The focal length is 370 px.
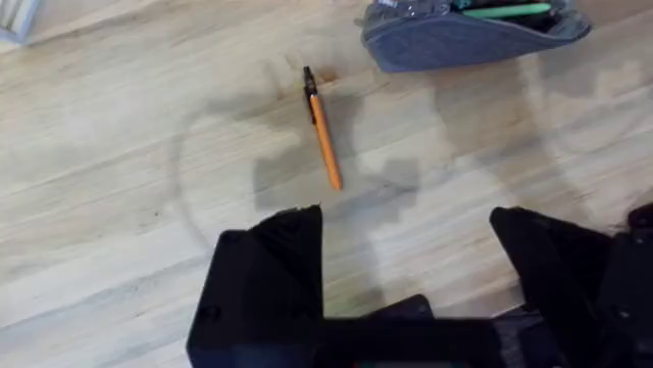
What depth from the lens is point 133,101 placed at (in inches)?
16.02

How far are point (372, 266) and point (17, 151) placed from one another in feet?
1.38

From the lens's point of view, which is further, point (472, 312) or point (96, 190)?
point (472, 312)

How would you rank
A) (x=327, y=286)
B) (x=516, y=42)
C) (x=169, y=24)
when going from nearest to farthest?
(x=516, y=42)
(x=169, y=24)
(x=327, y=286)

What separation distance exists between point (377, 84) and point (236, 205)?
218 mm

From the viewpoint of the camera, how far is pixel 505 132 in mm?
462

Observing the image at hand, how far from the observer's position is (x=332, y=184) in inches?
17.37

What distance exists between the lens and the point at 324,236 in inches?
17.87

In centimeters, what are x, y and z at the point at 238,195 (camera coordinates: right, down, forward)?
(-10.0, 0.9, 43.5)

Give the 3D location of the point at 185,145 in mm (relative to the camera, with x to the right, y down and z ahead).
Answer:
(-156, -47, 420)

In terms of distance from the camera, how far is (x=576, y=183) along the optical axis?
0.48 meters

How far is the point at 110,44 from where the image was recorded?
39.6cm

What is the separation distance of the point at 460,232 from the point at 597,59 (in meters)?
0.27

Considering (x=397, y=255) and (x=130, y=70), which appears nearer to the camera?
(x=130, y=70)

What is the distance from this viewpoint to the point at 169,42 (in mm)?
403

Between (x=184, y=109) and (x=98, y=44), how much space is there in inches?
4.27

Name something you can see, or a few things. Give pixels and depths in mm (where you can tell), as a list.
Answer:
- bag (464, 37): 366 mm
- green pen (506, 10)
- orange pen (323, 129): 428 mm

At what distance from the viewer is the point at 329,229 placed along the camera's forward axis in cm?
45.2
